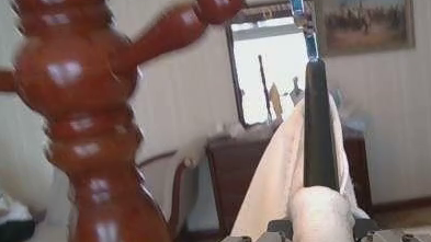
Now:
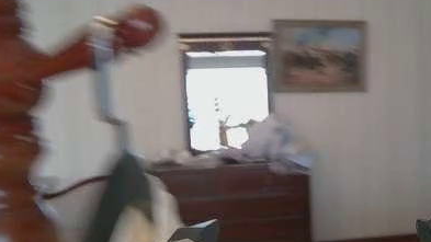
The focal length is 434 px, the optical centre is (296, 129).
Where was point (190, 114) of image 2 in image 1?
[240, 86]
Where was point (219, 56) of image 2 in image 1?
[260, 26]
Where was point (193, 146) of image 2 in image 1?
[245, 118]
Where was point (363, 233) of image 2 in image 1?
[421, 193]
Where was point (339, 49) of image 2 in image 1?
[383, 7]
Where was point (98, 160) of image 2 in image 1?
[156, 139]
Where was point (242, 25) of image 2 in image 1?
out of view
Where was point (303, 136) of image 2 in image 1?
[353, 99]
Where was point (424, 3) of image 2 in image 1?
out of view
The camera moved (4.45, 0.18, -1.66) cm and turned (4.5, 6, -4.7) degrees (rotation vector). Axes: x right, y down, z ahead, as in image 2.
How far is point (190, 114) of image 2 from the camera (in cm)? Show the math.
In image 1: (240, 86)
Lens distortion: small
Without the rotation = (240, 86) rotated by (-4.5, -6, 4.7) degrees = (196, 113)
Disparity in x = 196 - 190 = 6 px, too small to triangulate
Depth by eye ≈ 347.3 cm
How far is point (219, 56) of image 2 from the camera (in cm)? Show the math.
In image 1: (260, 26)
Lens distortion: small
Without the rotation = (260, 26) rotated by (-4.5, -6, 4.7) degrees = (222, 56)
Disparity in x = 222 - 219 = 3 px, too small to triangulate
Depth by eye ≈ 348.7 cm
